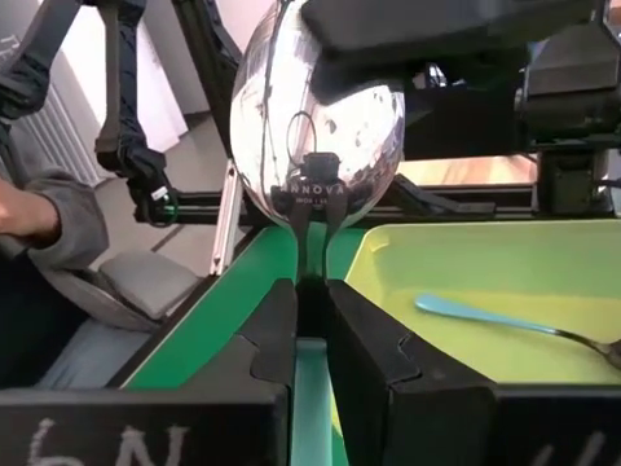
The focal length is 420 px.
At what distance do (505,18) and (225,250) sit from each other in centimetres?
46.6

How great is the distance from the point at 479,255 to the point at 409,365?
12.72 inches

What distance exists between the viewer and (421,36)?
9.0 centimetres

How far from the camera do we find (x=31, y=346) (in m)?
0.557

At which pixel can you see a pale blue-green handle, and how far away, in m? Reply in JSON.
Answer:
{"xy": [514, 325], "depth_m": 0.339}

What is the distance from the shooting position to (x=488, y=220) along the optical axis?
17.63 inches

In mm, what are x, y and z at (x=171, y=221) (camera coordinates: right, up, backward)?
(-234, 19, -692)

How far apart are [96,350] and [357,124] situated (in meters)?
0.620

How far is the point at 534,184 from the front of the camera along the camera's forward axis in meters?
0.447

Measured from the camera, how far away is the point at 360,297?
0.096m

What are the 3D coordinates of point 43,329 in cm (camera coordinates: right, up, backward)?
(-38.3, -13.8, -57.2)

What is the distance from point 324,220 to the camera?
0.094 metres

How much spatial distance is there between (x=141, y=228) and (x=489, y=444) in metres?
0.780

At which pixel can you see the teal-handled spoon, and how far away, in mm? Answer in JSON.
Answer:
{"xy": [313, 118], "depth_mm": 91}

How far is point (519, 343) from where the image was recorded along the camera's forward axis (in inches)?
12.89

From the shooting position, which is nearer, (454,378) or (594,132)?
(454,378)

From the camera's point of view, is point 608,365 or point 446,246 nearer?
point 608,365

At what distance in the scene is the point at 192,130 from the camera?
3715mm

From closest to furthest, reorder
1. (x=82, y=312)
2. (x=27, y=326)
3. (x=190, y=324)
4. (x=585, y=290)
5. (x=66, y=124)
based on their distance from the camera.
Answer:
(x=585, y=290), (x=190, y=324), (x=27, y=326), (x=82, y=312), (x=66, y=124)
